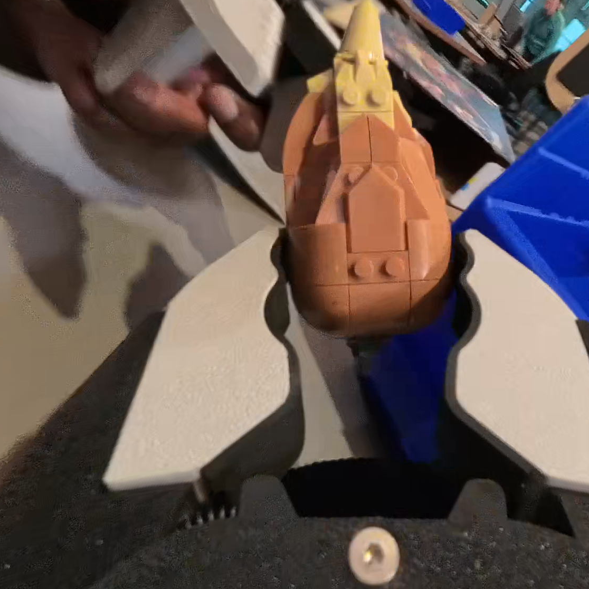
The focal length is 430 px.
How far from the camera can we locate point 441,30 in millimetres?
2146

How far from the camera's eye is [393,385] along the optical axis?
20.5 centimetres

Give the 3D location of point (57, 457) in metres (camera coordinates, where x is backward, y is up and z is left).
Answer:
(-0.073, -0.023, 0.033)

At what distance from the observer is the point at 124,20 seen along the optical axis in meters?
0.132

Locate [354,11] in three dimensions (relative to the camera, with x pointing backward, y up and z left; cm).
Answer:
(-11.4, 8.2, -1.8)

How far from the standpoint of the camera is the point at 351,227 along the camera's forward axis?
10.8 centimetres

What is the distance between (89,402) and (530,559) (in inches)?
2.77

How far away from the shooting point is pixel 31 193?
0.226 m

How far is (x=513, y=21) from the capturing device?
3.772 metres

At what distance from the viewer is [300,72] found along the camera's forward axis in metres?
0.181

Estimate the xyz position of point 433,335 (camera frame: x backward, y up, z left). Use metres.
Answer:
(-0.187, -0.018, -0.066)

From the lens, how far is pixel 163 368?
8.5 centimetres

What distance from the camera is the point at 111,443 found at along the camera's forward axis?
0.243ft
